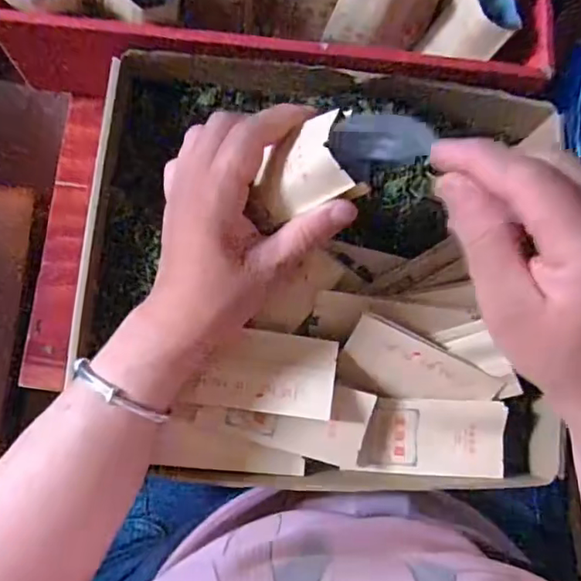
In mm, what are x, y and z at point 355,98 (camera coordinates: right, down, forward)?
(49, -144, 435)

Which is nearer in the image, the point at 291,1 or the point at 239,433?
the point at 239,433

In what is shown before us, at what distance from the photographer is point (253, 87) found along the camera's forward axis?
43.9 centimetres

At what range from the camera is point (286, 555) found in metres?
0.30

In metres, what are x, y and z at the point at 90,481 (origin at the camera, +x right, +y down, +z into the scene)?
(-0.109, 0.104, 0.315)

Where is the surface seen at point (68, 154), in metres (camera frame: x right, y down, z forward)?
(-0.179, -0.109, 0.467)

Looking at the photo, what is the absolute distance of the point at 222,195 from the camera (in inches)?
11.84

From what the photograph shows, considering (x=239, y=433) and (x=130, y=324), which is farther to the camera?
(x=239, y=433)

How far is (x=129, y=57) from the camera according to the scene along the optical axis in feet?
1.32

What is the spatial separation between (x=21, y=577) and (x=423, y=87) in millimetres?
414

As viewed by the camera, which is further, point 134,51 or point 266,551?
point 134,51

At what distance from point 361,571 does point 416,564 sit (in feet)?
0.09

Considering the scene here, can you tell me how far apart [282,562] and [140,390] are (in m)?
0.12

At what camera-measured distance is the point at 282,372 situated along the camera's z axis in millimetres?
372

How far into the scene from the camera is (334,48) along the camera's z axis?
0.43 m

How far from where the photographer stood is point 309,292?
0.38 meters

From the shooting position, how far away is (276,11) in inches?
18.02

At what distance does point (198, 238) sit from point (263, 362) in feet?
0.34

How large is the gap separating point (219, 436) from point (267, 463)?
3.9 cm

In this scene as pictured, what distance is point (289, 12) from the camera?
1.505ft

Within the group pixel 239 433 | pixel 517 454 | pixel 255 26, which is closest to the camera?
pixel 239 433

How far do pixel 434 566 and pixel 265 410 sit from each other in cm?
13.4

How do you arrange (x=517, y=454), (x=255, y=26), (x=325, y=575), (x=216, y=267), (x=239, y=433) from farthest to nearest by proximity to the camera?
(x=255, y=26) > (x=517, y=454) > (x=239, y=433) > (x=216, y=267) > (x=325, y=575)
